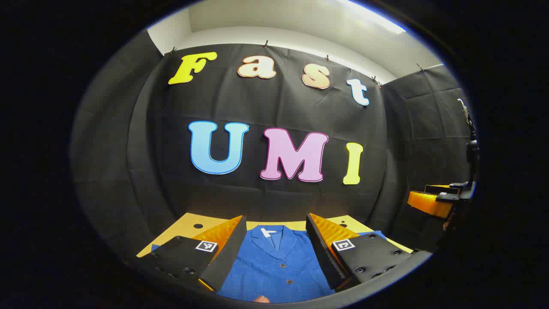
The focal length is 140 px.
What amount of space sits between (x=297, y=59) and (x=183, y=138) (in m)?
0.99

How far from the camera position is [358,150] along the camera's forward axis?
780 mm

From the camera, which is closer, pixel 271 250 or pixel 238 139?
pixel 271 250

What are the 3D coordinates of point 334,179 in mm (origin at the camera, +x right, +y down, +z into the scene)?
(371, 147, 779)

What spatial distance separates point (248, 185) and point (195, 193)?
0.34m

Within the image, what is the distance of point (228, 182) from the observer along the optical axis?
2.385 ft

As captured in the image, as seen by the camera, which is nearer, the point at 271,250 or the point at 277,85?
the point at 271,250

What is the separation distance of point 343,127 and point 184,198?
1.14m

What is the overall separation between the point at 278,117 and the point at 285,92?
190mm

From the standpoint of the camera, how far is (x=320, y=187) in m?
0.78

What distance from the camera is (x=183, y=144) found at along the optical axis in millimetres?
676

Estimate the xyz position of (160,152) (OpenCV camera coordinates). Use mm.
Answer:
(-733, -43, 658)

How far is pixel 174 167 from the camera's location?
2.233 ft

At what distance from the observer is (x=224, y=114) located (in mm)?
701

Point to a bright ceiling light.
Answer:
(377,19)

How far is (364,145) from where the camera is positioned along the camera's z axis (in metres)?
0.79

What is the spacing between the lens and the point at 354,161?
0.78m
